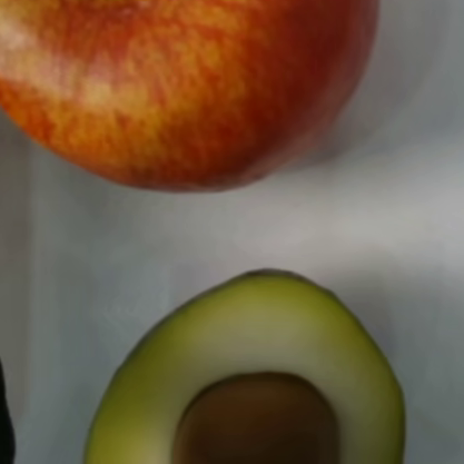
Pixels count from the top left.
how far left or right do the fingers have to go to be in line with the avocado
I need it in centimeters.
Left by 0.3 cm.
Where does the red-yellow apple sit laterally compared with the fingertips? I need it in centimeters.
Left by 1.7 cm.
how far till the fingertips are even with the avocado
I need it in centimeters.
0.8 cm.
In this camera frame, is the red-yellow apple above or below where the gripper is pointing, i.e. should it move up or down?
Up.
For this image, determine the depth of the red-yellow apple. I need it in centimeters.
10.3 cm.
